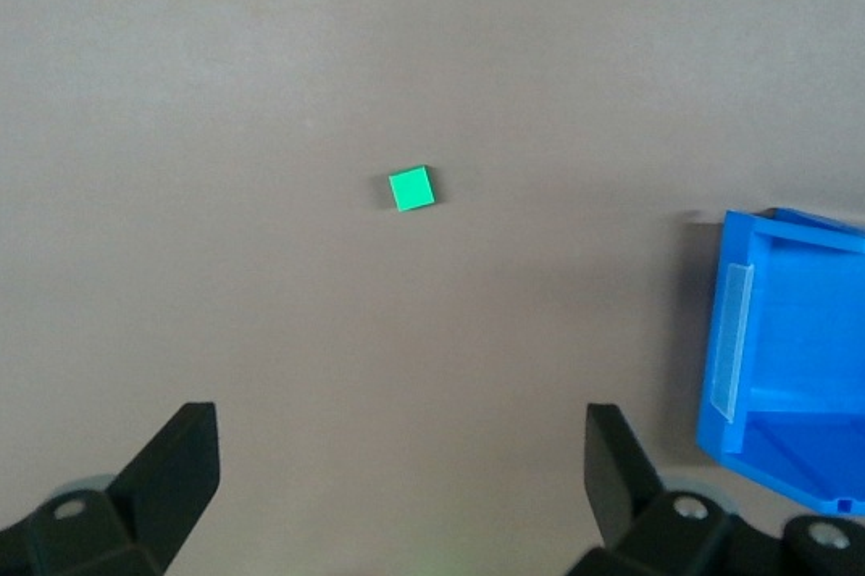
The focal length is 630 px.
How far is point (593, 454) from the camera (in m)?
0.14
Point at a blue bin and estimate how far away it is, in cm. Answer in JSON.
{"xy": [831, 363], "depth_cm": 65.6}
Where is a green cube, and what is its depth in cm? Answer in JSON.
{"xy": [412, 189], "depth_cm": 60.2}
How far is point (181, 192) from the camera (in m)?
0.62
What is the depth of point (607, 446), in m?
0.13
